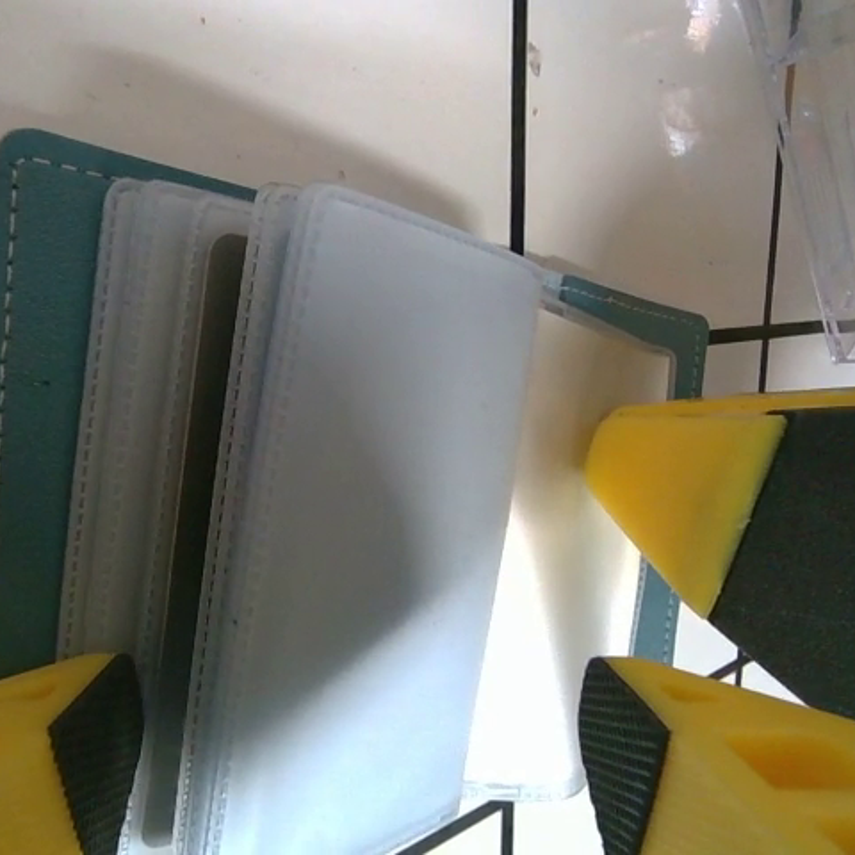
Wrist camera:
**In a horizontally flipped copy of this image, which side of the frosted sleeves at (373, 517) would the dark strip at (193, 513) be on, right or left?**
Right.

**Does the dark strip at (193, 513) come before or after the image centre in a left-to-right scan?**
Before.

